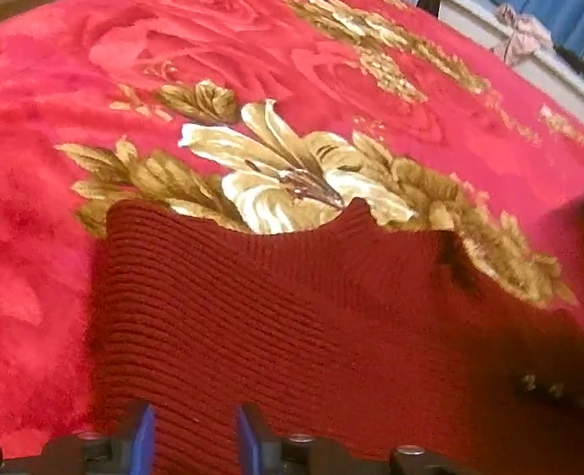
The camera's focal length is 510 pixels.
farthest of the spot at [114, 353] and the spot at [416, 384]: spot at [416, 384]
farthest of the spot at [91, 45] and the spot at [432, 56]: spot at [432, 56]
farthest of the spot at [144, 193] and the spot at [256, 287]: spot at [144, 193]
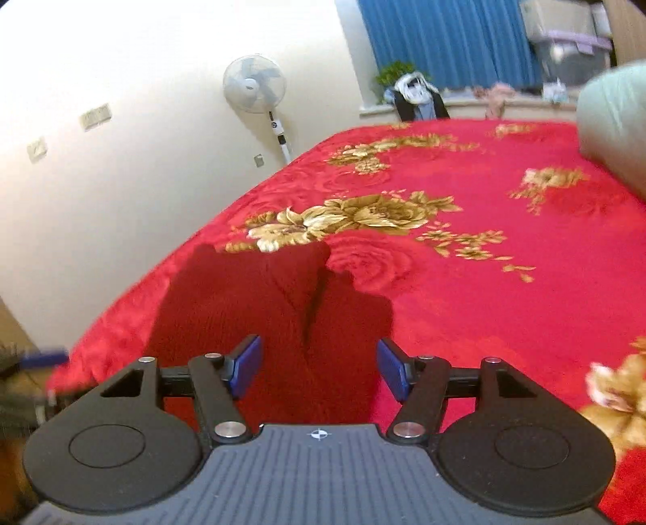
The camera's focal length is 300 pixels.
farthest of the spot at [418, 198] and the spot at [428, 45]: spot at [428, 45]
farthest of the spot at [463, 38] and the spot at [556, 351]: spot at [463, 38]
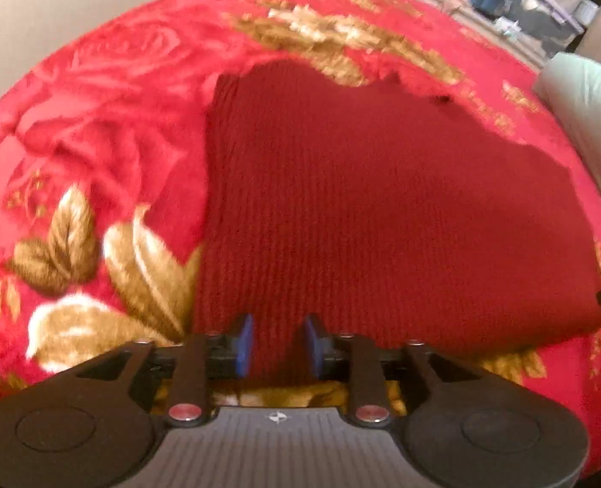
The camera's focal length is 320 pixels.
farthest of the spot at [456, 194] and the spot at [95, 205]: spot at [456, 194]
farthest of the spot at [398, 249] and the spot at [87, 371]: spot at [398, 249]
